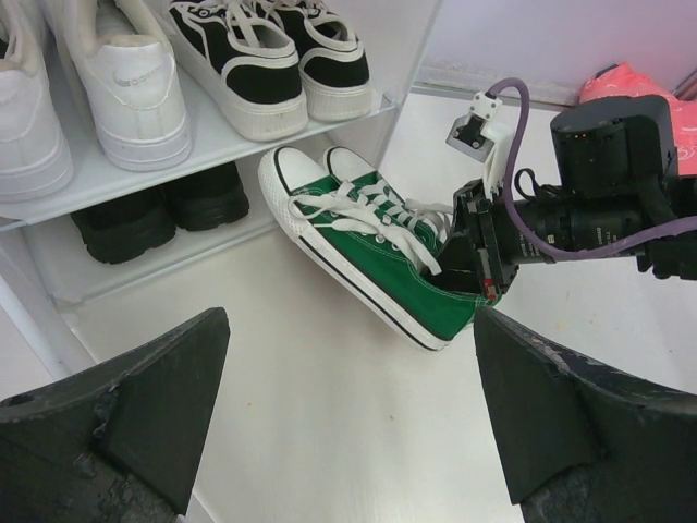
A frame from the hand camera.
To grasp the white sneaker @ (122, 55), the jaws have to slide left.
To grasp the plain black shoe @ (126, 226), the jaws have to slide left.
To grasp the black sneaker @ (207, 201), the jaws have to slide left.
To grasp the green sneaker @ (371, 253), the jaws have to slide right.
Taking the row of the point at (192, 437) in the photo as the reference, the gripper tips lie above it.
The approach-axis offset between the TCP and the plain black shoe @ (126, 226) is 8.6 inches.
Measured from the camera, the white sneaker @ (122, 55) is 11.3 inches away.
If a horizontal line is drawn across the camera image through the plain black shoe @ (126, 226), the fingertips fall below it.
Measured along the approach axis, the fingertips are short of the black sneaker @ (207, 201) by 10.7 inches.
